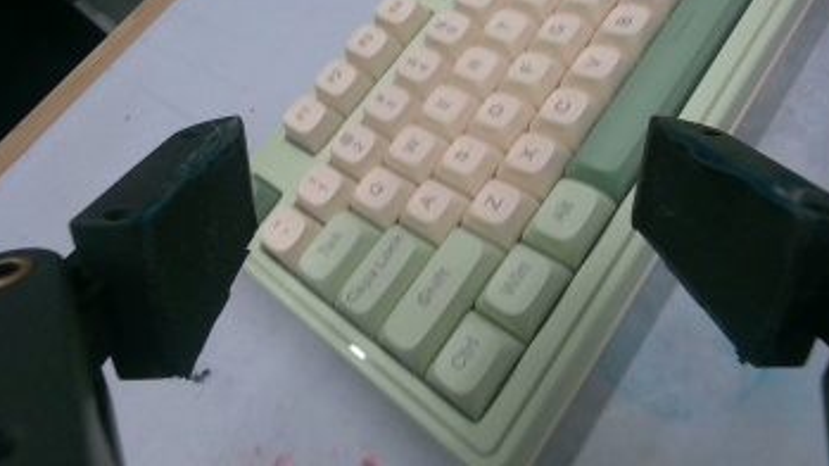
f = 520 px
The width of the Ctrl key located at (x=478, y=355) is seventeen millimetres.
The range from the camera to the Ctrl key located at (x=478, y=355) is one hundred thirty millimetres.
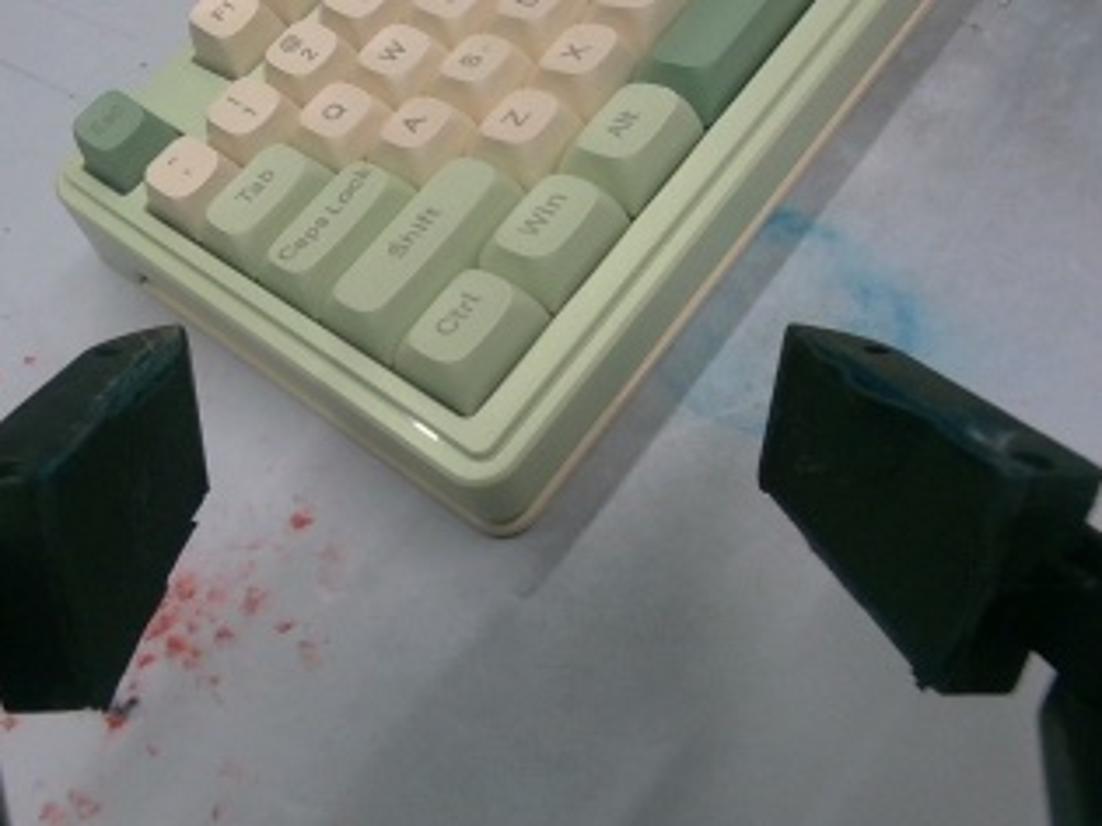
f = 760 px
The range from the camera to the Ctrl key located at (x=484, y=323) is one hundred twenty-three millimetres.
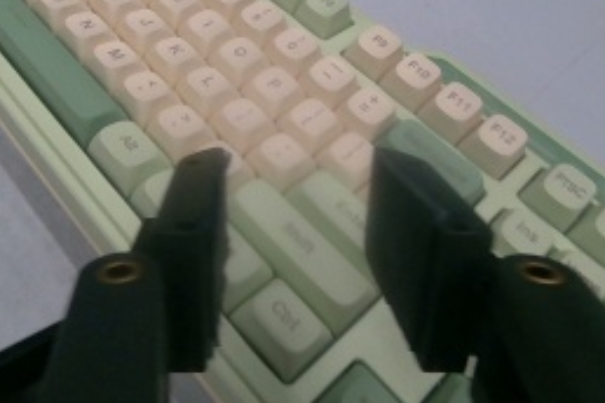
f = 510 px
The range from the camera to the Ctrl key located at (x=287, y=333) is one hundred thirty millimetres.
